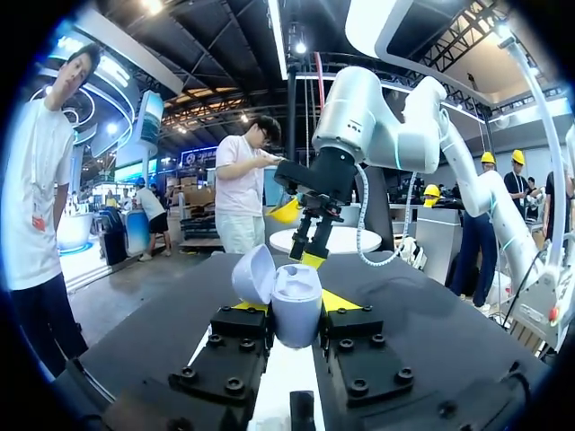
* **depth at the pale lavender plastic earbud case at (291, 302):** 7.9 cm
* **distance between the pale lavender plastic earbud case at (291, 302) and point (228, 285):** 38.9 cm
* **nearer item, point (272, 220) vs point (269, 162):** point (269, 162)
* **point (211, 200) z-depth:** 295.2 cm
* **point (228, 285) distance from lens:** 41.3 cm
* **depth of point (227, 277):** 45.9 cm
